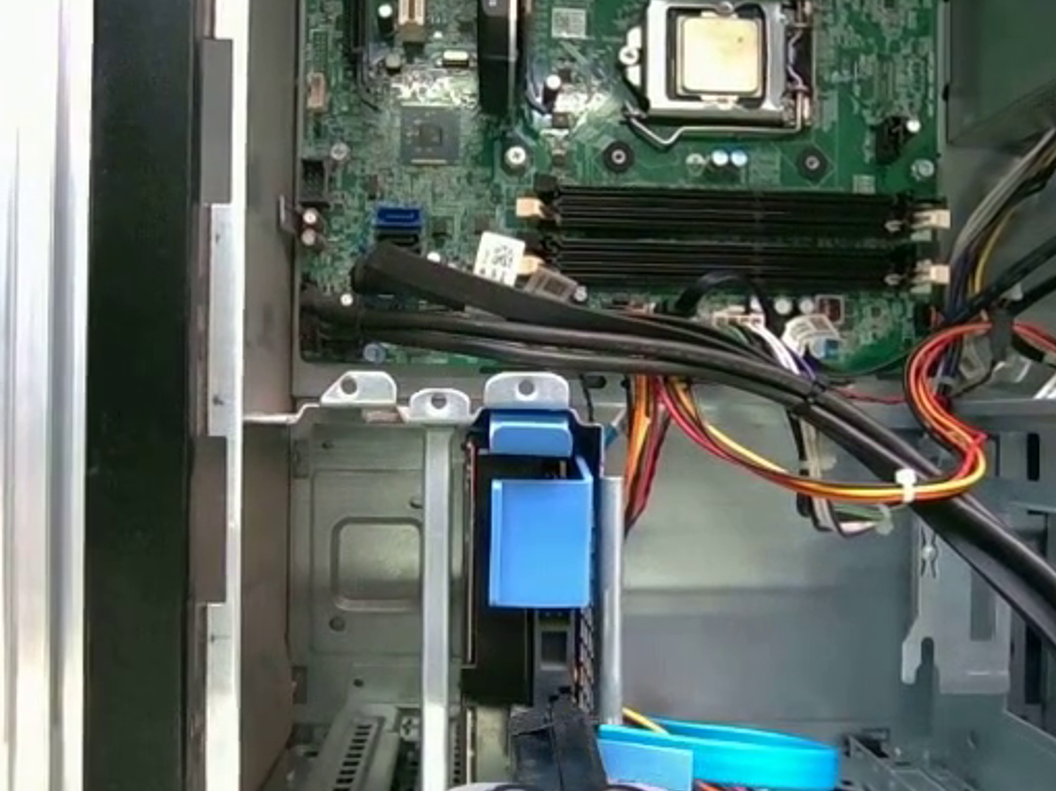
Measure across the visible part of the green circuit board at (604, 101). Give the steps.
True span ≈ 24.6 cm
Edges: (299, 101), (936, 101)
Apparent span = 936 - 299 = 637 px
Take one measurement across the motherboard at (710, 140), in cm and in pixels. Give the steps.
True span ≈ 24.5 cm
Edges: (301, 140), (936, 140)
Apparent span = 936 - 301 = 635 px
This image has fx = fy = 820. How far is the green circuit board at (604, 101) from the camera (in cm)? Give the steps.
Distance from the camera = focal length × true span / apparent span = 820 × 24.6 / 637 = 31.7 cm
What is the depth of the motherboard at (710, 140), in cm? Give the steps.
Distance from the camera = focal length × true span / apparent span = 820 × 24.5 / 635 = 31.6 cm
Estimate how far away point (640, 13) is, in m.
0.312
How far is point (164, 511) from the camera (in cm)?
14.9
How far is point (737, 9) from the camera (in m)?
0.310
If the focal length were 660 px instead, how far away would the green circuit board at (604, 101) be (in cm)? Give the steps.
Distance from the camera = focal length × true span / apparent span = 660 × 24.6 / 637 = 25.5 cm
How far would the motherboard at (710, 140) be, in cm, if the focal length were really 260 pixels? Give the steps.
Distance from the camera = focal length × true span / apparent span = 260 × 24.5 / 635 = 10.0 cm
